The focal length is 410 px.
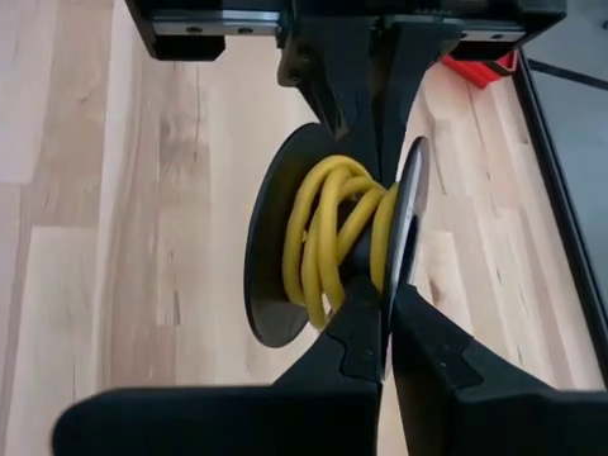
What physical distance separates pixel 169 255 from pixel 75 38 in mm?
224

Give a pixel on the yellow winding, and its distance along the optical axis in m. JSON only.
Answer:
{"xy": [380, 243], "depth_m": 0.109}

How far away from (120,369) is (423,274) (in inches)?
11.46

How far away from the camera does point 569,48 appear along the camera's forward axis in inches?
84.02

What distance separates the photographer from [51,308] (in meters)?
0.32

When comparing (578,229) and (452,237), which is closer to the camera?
(452,237)

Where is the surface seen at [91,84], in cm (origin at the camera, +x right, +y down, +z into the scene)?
(-18.9, -12.9, 38.9)

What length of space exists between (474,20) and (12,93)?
368 mm

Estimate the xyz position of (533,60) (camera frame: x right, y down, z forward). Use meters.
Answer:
(1.177, -0.860, 1.986)

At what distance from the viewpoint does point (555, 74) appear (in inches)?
79.10

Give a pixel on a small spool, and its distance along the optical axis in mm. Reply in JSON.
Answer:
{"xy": [275, 241], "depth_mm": 123}

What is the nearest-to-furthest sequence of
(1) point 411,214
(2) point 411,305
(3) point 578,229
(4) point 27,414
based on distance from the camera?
(2) point 411,305
(1) point 411,214
(4) point 27,414
(3) point 578,229

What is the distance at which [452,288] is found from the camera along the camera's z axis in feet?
1.43

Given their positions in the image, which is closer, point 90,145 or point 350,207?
point 350,207

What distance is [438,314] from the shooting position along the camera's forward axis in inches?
3.28

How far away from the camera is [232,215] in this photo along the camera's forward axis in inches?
15.21

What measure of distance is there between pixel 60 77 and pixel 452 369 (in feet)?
1.40

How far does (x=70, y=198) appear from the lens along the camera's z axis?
13.78 inches

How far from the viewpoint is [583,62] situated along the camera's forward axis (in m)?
2.13
